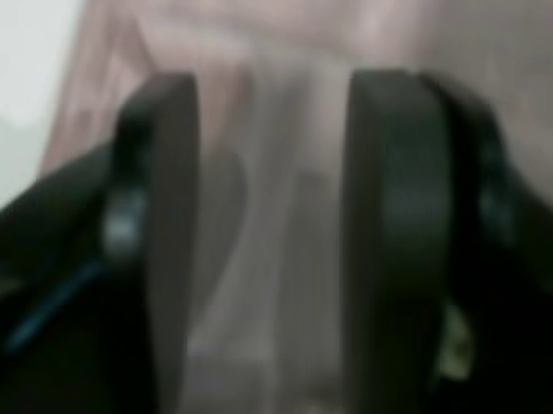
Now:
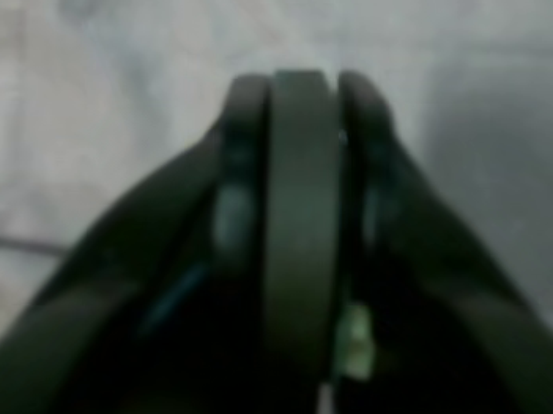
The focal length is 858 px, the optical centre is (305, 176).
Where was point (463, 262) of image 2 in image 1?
on the gripper
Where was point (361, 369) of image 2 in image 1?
on the gripper
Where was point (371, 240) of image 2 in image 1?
on the gripper
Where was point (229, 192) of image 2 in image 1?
on the gripper
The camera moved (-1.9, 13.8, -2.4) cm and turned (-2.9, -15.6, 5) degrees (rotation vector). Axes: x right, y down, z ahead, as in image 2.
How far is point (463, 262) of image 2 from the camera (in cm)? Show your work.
In image 1: it moves with the camera, so can't triangulate
Depth by eye: about 8.8 cm
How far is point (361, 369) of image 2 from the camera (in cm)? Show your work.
In image 1: it moves with the camera, so can't triangulate
Depth by eye: about 9.9 cm
